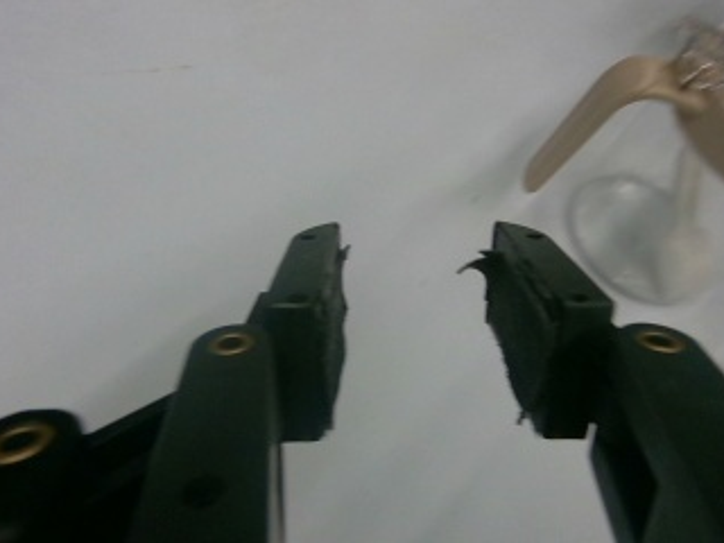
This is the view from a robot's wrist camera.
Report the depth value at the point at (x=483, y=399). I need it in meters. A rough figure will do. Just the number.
0.19

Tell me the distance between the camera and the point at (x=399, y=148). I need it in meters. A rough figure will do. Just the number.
0.24

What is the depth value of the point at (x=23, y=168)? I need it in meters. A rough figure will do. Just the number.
0.20

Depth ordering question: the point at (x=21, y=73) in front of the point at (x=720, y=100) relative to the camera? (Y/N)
N

